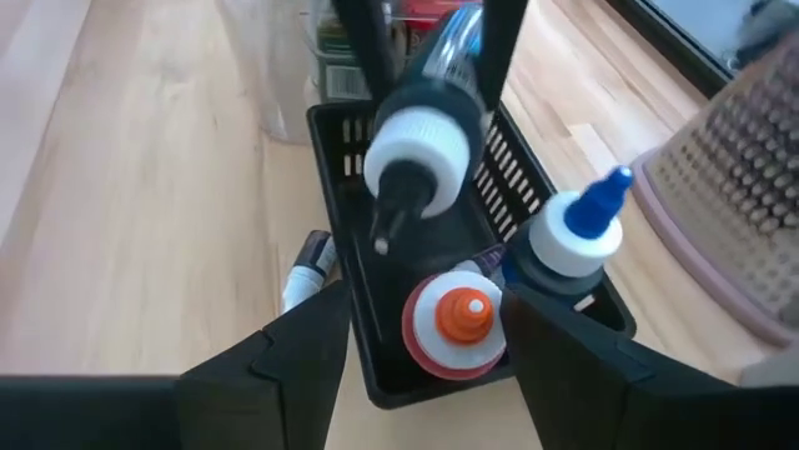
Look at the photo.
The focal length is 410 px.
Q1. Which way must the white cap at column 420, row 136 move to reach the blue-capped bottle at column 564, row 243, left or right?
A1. right

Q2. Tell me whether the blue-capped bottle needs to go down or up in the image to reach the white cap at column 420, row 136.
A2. up

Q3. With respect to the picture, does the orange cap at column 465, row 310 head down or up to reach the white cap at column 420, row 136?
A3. up

